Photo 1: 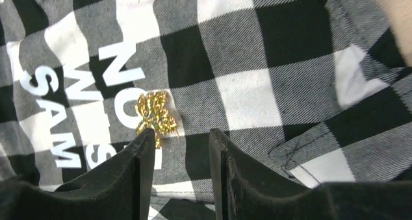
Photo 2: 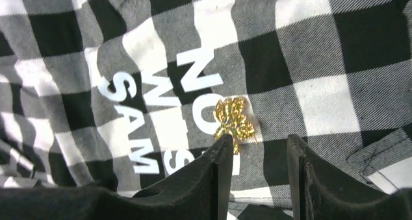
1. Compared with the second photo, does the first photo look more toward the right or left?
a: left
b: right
b
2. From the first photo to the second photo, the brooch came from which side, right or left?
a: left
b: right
a
